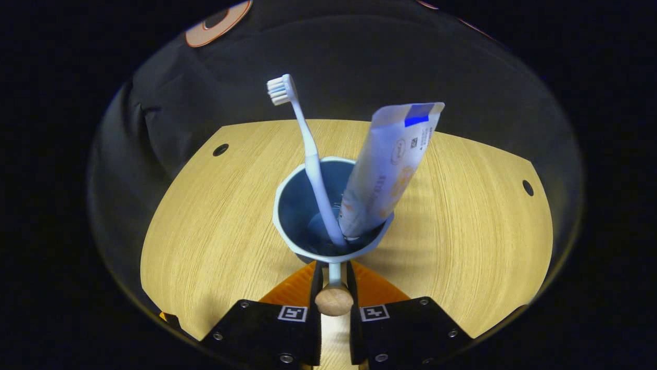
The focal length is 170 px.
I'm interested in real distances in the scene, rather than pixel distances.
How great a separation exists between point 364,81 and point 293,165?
218mm

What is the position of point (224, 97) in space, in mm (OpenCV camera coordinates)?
(-278, -270, 321)

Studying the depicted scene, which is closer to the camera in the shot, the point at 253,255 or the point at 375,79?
the point at 253,255

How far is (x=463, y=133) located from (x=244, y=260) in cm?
50.6

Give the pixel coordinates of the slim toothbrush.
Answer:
(312, 164)

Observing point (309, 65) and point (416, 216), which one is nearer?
point (416, 216)

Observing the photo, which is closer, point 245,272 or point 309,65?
point 245,272

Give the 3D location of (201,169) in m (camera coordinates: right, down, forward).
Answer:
(-0.315, -0.046, 0.323)

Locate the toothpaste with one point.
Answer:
(387, 165)

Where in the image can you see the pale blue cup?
(293, 206)

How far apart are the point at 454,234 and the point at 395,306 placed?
0.600ft

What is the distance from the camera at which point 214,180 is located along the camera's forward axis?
0.29 meters

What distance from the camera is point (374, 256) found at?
174 mm

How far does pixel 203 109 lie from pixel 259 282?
56.6 cm

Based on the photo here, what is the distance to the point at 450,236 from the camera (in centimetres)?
17.0

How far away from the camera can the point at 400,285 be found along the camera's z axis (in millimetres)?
145

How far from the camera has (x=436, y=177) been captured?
0.762ft

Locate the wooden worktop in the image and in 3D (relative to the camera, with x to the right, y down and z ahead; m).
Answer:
(465, 216), at (0.204, 0.052, 0.182)

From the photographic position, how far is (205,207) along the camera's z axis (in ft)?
0.81

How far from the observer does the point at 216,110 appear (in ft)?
1.22

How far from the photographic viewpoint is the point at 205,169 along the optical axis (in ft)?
1.05
